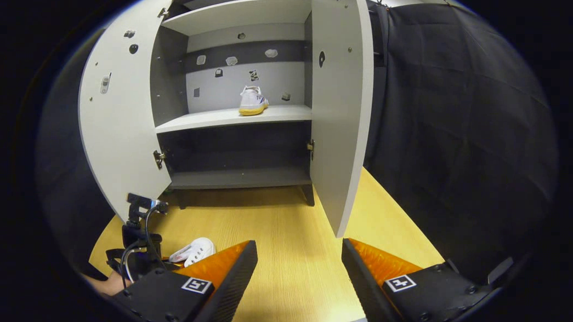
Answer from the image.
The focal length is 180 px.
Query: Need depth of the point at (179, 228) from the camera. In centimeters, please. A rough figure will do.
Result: Close to 45 centimeters.
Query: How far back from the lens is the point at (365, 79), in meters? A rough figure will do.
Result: It's 0.17 meters away.
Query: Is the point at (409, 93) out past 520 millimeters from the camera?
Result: Yes
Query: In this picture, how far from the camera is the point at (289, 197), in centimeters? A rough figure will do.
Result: 62 centimeters from the camera.
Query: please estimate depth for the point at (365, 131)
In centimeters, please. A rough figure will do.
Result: 20 centimeters from the camera.
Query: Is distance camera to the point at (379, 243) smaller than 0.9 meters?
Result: Yes
